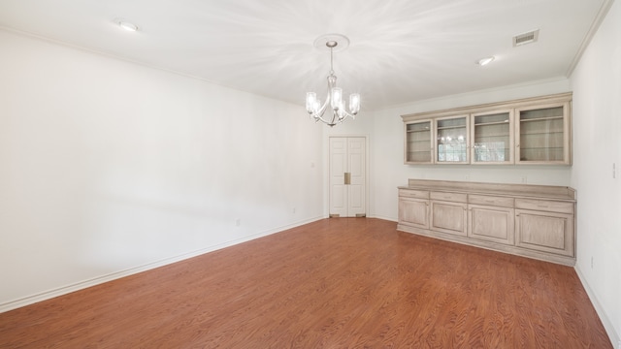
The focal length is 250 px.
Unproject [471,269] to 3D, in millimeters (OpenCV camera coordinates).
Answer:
(2111, 1256, 3350)

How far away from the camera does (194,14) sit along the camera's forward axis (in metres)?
2.25

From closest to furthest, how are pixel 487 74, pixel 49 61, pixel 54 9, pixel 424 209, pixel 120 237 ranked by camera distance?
pixel 54 9, pixel 49 61, pixel 120 237, pixel 487 74, pixel 424 209

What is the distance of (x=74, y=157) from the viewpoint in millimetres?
2848

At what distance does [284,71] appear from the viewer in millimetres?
3607

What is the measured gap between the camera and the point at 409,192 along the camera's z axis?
505cm

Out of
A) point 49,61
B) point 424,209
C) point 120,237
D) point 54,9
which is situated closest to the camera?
point 54,9

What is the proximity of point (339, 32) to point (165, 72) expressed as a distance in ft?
8.31

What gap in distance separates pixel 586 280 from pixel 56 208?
19.3ft

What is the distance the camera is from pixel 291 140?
18.1 ft

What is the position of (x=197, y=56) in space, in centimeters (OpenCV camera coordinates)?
(-139, -145, 314)

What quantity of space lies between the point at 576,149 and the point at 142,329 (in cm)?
541

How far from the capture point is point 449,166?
201 inches

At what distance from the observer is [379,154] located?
630 cm

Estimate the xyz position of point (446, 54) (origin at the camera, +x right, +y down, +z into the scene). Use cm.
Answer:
(165, -145, 309)

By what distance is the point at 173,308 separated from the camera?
2.52 m

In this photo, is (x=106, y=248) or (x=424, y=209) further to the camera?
(x=424, y=209)

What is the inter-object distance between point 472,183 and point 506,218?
1.04m

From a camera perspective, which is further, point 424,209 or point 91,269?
point 424,209

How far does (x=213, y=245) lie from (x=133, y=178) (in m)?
1.58

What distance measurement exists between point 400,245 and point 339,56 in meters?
3.12

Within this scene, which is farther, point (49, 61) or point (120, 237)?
point (120, 237)

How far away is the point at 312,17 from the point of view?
231 centimetres
